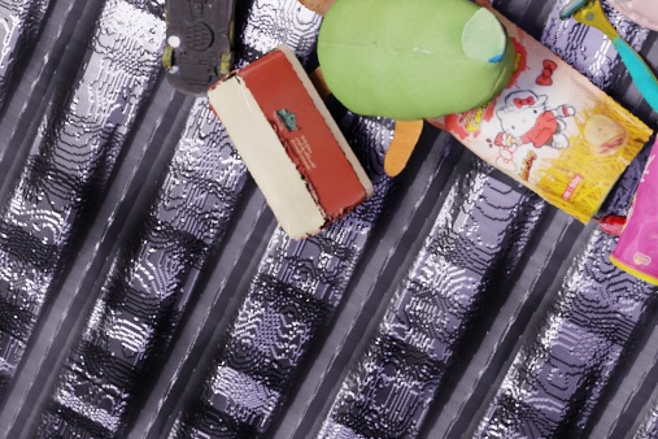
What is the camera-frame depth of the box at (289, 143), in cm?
111.0
